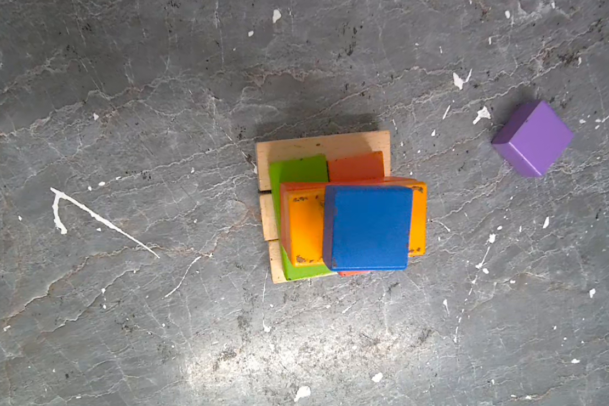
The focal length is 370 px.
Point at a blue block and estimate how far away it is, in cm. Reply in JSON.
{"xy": [367, 212], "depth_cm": 13.6}
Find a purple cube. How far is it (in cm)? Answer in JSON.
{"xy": [535, 136], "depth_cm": 21.1}
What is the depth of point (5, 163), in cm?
20.6
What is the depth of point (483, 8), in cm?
20.9
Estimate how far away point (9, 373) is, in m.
0.231
